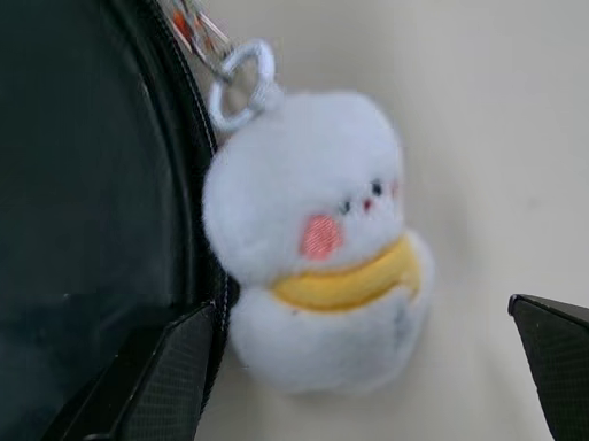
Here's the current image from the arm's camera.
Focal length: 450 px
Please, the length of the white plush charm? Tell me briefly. Best guess, 6.8 cm.
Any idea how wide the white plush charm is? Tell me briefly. Around 3.9 cm across.
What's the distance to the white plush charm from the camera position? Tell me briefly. 9.0 cm or so.
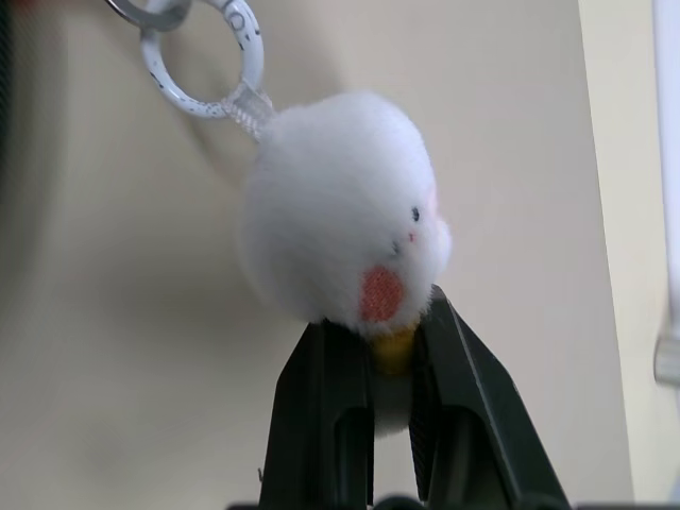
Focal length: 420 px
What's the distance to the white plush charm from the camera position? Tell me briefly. 6.5 cm or so.
